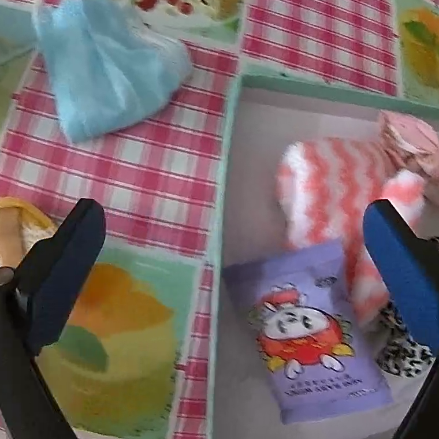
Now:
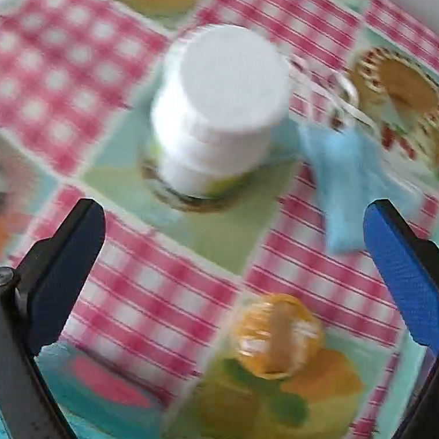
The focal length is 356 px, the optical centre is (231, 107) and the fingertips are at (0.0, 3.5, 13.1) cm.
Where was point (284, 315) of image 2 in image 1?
[14, 222]
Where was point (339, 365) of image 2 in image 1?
[124, 286]
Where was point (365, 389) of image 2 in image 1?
[176, 316]
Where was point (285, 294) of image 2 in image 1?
[18, 198]
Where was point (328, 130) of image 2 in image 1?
[53, 6]
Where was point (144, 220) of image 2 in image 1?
out of view
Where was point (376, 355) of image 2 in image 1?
[175, 268]
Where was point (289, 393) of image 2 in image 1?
[74, 327]
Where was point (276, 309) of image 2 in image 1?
[2, 217]
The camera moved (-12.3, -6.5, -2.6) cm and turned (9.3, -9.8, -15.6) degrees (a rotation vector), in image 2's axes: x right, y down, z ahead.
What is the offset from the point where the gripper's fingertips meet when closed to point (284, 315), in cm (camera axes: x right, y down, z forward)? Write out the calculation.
Same point in image 1: (14, 222)
Lens distortion: too large to triangulate
Depth ≈ 17.2 cm
Right of the camera ≈ 2.9 cm
Down from the camera ≈ 11.6 cm
From the fingertips = (right, down, depth) - fingertips = (2.9, 11.6, 17.2) - (0.0, 3.5, 13.1) = (2.9, 8.1, 4.1) cm
Between the fingers? no
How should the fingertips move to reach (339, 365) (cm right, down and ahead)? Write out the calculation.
Same point in image 1: (124, 286)
Lens distortion: too large to triangulate
Depth ≈ 17.6 cm
Right of the camera ≈ 6.9 cm
Down from the camera ≈ 16.6 cm
From the fingertips = (right, down, depth) - fingertips = (6.9, 16.6, 17.6) - (0.0, 3.5, 13.1) = (6.9, 13.1, 4.5) cm
Between the fingers? no
